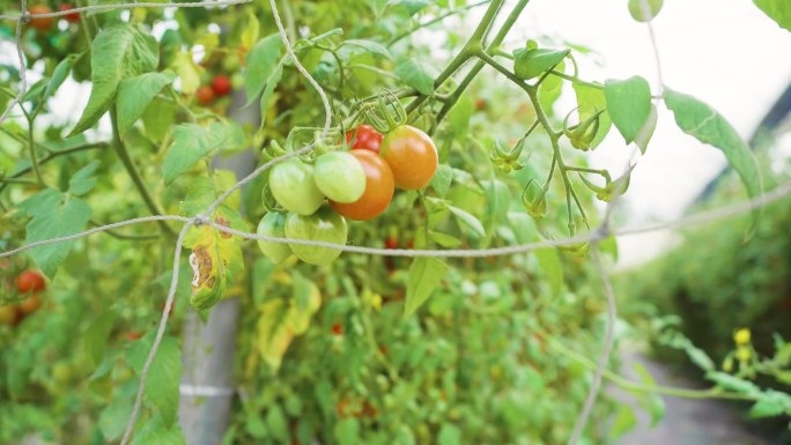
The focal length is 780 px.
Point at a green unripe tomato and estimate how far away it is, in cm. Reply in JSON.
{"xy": [317, 232], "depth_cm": 39.6}
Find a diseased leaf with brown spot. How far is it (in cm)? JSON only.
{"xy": [214, 259], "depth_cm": 40.7}
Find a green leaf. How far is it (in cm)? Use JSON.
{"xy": [716, 136], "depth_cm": 35.7}
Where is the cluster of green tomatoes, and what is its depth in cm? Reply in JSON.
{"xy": [342, 190], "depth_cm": 36.9}
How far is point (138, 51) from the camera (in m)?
0.477
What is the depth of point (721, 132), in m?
0.358
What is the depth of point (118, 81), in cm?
45.1
